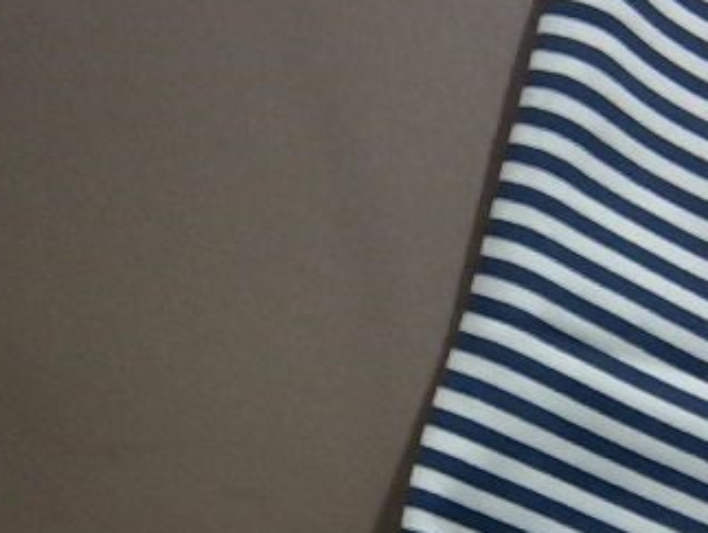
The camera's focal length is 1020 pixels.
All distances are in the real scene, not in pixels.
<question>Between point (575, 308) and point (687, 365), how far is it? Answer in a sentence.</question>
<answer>The real-world distance between point (687, 365) and point (575, 308) is approximately 2.2 centimetres.</answer>
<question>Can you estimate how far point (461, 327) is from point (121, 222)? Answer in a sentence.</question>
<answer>distance from point (121, 222) to point (461, 327) is roughly 5.6 centimetres</answer>
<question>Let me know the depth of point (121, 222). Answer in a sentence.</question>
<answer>The camera is separated from point (121, 222) by 15.9 centimetres.</answer>
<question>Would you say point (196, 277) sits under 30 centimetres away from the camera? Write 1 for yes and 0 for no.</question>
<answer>1</answer>
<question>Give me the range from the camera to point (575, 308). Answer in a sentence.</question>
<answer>The distance from the camera to point (575, 308) is 16.5 centimetres.</answer>
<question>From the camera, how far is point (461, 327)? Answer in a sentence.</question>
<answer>The camera sees point (461, 327) at a depth of 16.3 centimetres.</answer>
